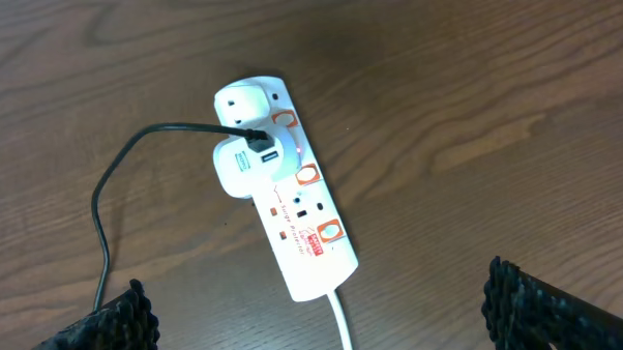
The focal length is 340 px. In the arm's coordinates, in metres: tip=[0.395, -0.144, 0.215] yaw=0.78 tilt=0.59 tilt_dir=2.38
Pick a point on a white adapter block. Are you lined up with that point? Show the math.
White adapter block: at (274, 175)
Going straight down, the gripper lands at: (313, 262)
Error right in the image ≈ -0.031 m
Error up in the image ≈ 0.071 m
Image right, in the arm's axes = (cos(yaw), sin(yaw)) = (cos(0.78), sin(0.78)) = (0.711, 0.703)
Image up, in the arm's axes = (-sin(yaw), cos(yaw)) = (-0.703, 0.711)
Move = error right × image right + error up × image up = -0.031 × (0.711, 0.703) + 0.071 × (-0.703, 0.711) = (-0.072, 0.029) m
New position = tip + move = (0.395, -0.144) + (-0.072, 0.029) = (0.323, -0.115) m
Distance to move = √((-0.072)² + 0.029²) = 0.078 m
Lined up (within 0.02 m)? 0.078 ≥ 0.02, so no
